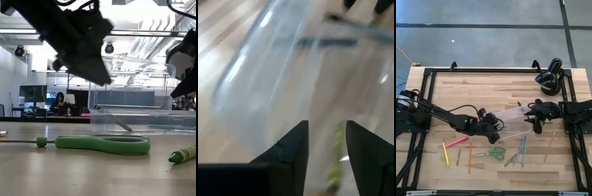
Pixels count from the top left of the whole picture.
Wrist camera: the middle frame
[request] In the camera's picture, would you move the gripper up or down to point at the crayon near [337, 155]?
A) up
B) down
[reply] B
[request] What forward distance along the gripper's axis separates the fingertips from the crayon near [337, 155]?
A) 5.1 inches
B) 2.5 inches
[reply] B
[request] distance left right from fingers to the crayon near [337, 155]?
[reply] right: 0.6 inches
